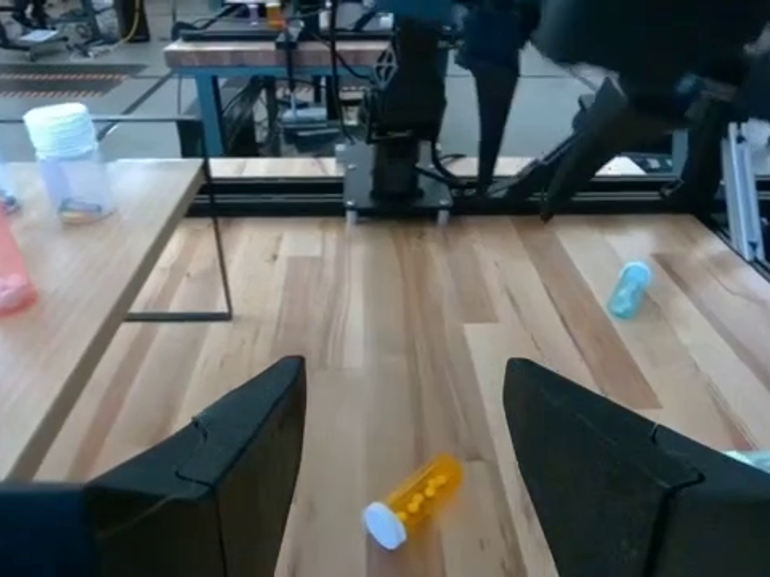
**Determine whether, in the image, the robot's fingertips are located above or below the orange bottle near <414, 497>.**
In the image, the robot's fingertips are above the orange bottle near <414, 497>.

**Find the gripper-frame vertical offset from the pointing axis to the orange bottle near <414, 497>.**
You'd move 6.7 in down.

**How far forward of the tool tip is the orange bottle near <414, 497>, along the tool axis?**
Still 6.2 in.

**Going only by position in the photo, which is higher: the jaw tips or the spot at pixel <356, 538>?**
In the photo, the jaw tips appear higher than the spot at pixel <356, 538>.

